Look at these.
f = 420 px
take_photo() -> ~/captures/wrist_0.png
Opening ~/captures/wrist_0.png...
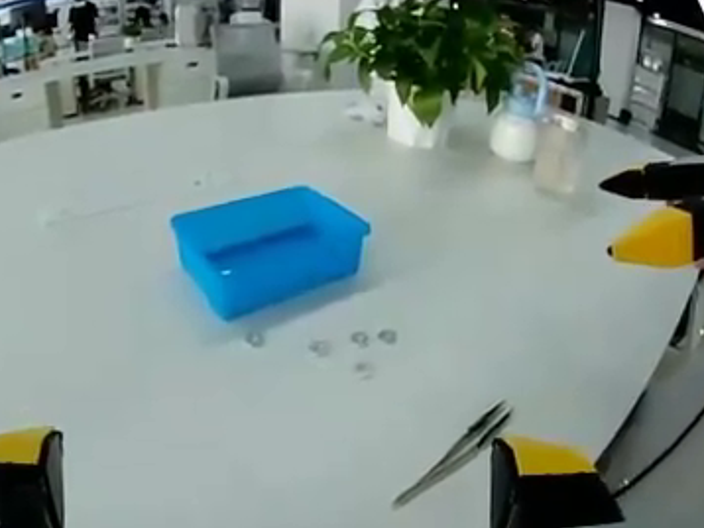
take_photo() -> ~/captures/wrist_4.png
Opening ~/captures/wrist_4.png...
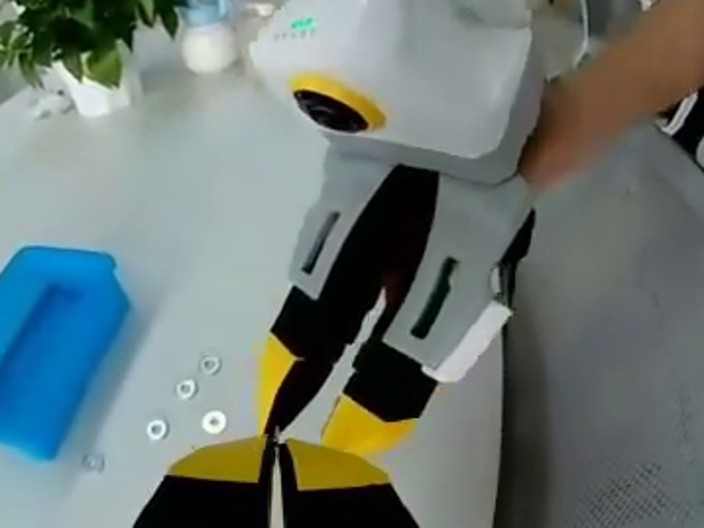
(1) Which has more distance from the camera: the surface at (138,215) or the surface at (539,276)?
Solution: The surface at (138,215) is more distant.
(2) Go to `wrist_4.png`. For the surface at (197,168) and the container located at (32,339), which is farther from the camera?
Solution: It's the surface at (197,168).
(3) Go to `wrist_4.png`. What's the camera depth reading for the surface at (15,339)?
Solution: Somewhere near 27.5 cm.
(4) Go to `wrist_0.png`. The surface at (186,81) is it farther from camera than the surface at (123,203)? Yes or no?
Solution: Yes
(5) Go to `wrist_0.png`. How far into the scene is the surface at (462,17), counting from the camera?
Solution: Roughly 65.1 cm.
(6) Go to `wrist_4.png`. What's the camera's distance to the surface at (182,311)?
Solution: Close to 31.3 cm.
